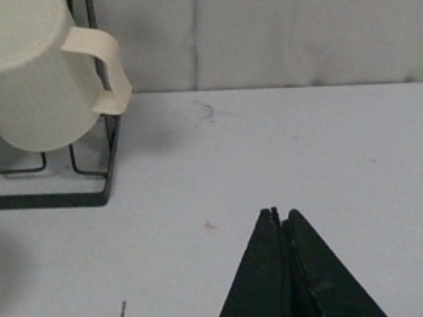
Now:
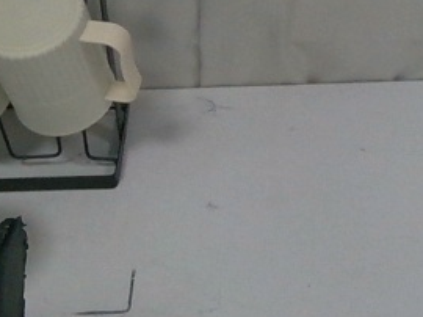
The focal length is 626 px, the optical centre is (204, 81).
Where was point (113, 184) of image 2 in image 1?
[103, 201]
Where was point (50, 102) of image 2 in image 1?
[31, 117]
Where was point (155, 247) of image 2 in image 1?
[148, 274]
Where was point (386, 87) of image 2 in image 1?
[396, 89]
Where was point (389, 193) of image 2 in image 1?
[402, 211]
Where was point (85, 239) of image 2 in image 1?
[71, 265]
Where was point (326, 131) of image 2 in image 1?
[333, 139]
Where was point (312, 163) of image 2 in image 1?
[318, 177]
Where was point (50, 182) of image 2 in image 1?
[34, 200]
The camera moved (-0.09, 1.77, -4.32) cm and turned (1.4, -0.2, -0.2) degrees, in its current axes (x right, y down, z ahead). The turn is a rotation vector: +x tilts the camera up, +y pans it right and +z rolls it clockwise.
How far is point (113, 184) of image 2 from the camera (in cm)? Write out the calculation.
In image 1: (103, 201)
Lens distortion: small
With the camera's turn undone = (103, 201) rotated by (-1.4, 0.2, 0.2) degrees = (104, 217)
Shift in y = 217 − 184 = 33 px
Pixels from centre = 217 − 81 = 136 px
Depth = (focal length × move down − pixels from centre × move ahead) ÷ shift = (626 × 1.77 − 136 × (-4.32)) ÷ 33 = (1108.02 − (-587.52)) ÷ 33 = 1695.54 ÷ 33 = 51.4 cm
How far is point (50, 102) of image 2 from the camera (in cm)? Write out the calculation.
In image 1: (31, 117)
Lens distortion: small
With the camera's turn undone = (31, 117) rotated by (-1.4, 0.2, 0.2) degrees = (33, 132)
Shift in y = 132 − 102 = 30 px
Pixels from centre = 132 − 81 = 51 px
Depth = (focal length × move down − pixels from centre × move ahead) ÷ shift = (626 × 1.77 − 51 × (-4.32)) ÷ 30 = (1108.02 − (-220.32)) ÷ 30 = 1328.34 ÷ 30 = 44.3 cm
